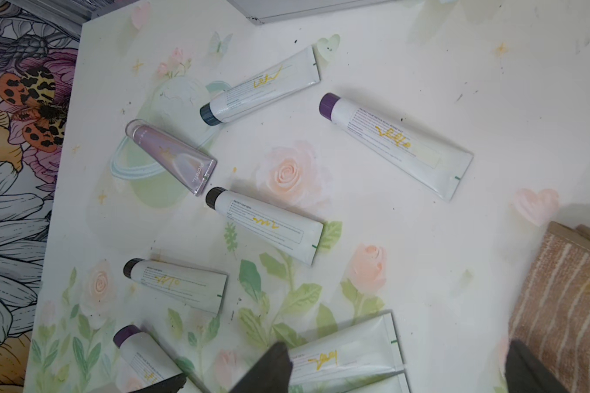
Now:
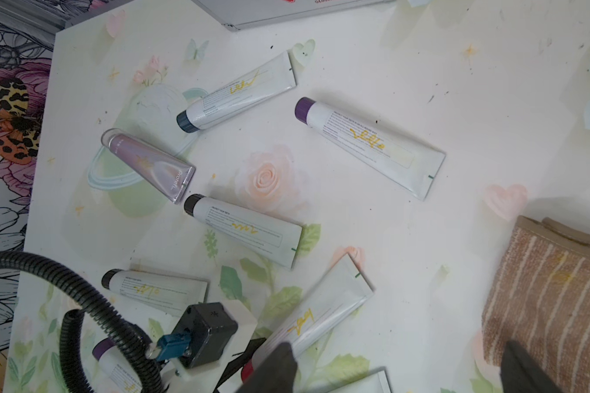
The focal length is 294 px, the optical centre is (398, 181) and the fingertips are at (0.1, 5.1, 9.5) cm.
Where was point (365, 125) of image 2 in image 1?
[391, 123]
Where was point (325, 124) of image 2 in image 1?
[350, 120]
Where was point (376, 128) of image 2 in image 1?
[402, 126]
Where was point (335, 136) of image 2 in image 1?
[360, 134]
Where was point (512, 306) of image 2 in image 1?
[542, 315]
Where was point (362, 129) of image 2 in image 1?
[388, 127]
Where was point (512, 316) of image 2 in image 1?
[541, 325]
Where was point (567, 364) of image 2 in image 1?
out of view
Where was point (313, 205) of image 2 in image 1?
[334, 202]
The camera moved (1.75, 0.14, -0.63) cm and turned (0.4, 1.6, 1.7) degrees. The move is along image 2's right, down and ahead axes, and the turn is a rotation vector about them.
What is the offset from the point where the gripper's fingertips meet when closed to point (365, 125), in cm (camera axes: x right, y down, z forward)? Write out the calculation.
Match in image 1: (391, 123)
Lens distortion: small
Corrected for the turn = (391, 123) rotated by (-0.4, -1.6, -1.7) degrees = (381, 125)
Disparity in x = 381 − 365 = 16 px
Pixels from centre = 381 − 398 = -17 px
Depth = (focal length × move right − pixels from centre × move ahead) ÷ disparity = (294 × 1.75 − (-17) × (-0.63)) ÷ 16 = (514.5 − 10.71) ÷ 16 = 503.79 ÷ 16 = 31.5 cm
Right of the camera ≈ -3.5 cm
Down from the camera ≈ -5.6 cm
From the fingertips = (right, down, depth) − fingertips = (-3.5, -5.6, 31.5) − (0.1, 5.1, 9.5) = (-3.6, -10.7, 22.0) cm
Would the fingertips close on that exact spot? no
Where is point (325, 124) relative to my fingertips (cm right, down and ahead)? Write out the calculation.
Match in image 1: (350, 120)
Lens distortion: small
Corrected for the turn = (350, 120) rotated by (-0.4, -1.6, -1.7) degrees = (340, 123)
Disparity in x = 340 − 325 = 15 px
Pixels from centre = 340 − 398 = -58 px
Depth = (focal length × move right − pixels from centre × move ahead) ÷ disparity = (294 × 1.75 − (-58) × (-0.63)) ÷ 15 = (514.5 − 36.54) ÷ 15 = 477.96 ÷ 15 = 31.9 cm
Right of the camera ≈ -7.9 cm
Down from the camera ≈ -5.8 cm
From the fingertips = (right, down, depth) − fingertips = (-7.9, -5.8, 31.9) − (0.1, 5.1, 9.5) = (-8.0, -10.9, 22.4) cm
Would the fingertips close on that exact spot? no
